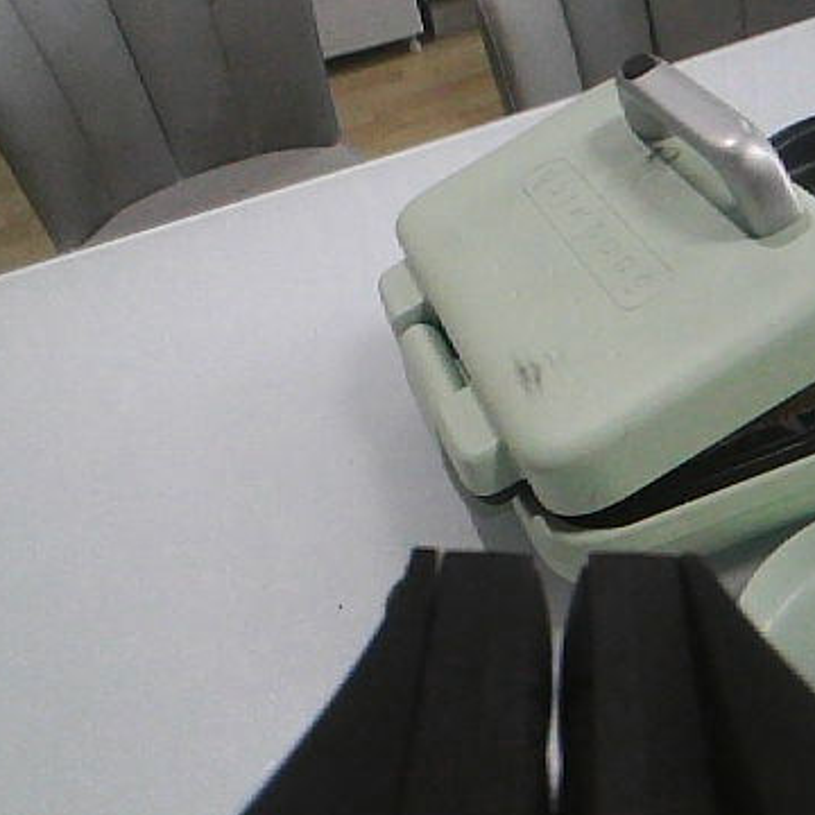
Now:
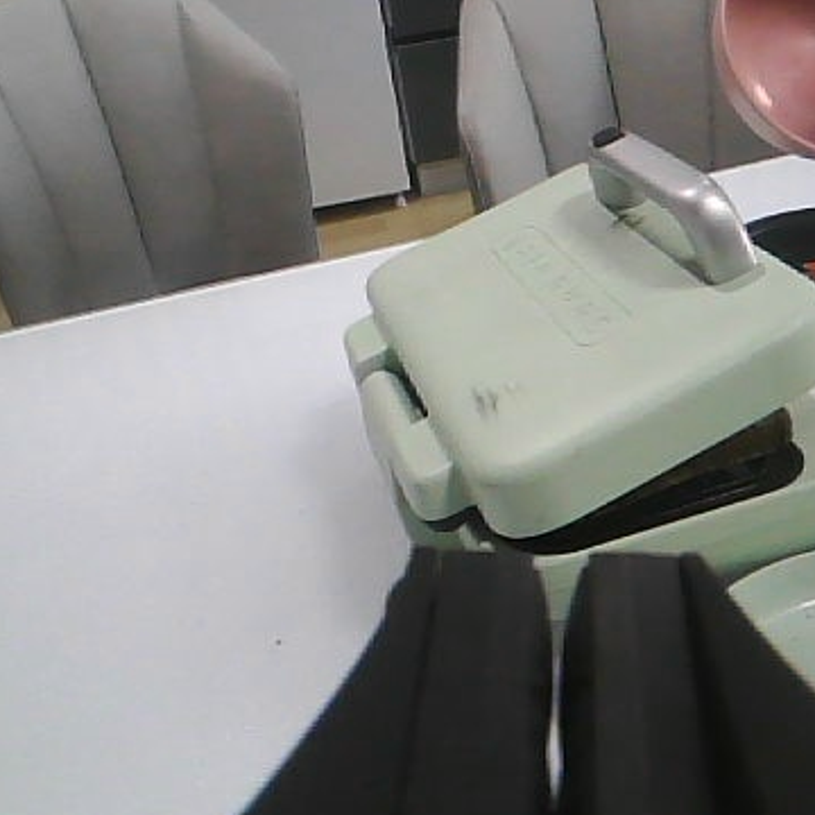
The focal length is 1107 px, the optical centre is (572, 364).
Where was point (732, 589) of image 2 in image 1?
[785, 546]
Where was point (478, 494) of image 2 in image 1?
[527, 473]
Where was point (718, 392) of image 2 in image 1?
[768, 362]
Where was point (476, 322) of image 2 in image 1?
[512, 276]
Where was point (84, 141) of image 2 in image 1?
[88, 23]
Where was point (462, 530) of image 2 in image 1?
[515, 502]
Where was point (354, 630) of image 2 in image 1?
hidden
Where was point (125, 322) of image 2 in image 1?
[153, 245]
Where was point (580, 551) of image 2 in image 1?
[632, 522]
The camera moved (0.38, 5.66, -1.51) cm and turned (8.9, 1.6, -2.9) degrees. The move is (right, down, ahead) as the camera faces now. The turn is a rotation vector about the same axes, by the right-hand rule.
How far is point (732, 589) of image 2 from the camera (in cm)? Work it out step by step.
In image 1: (785, 546)
Lens distortion: small
With the camera's turn undone = (785, 546) rotated by (-8.9, -1.6, 2.9) degrees = (747, 738)
Shift in y = 738 − 589 = 149 px
Pixels from centre = 738 − 364 = 374 px
Depth = (focal length × move down − pixels from centre × move ahead) ÷ shift = (1107 × 5.66 − 374 × (-1.51)) ÷ 149 = (6265.62 − (-564.74)) ÷ 149 = 6830.36 ÷ 149 = 45.8 cm
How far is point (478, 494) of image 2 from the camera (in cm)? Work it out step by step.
In image 1: (527, 473)
Lens distortion: small
With the camera's turn undone = (527, 473) rotated by (-8.9, -1.6, 2.9) degrees = (484, 648)
Shift in y = 648 − 494 = 154 px
Pixels from centre = 648 − 364 = 284 px
Depth = (focal length × move down − pixels from centre × move ahead) ÷ shift = (1107 × 5.66 − 284 × (-1.51)) ÷ 154 = (6265.62 − (-428.84)) ÷ 154 = 6694.46 ÷ 154 = 43.5 cm
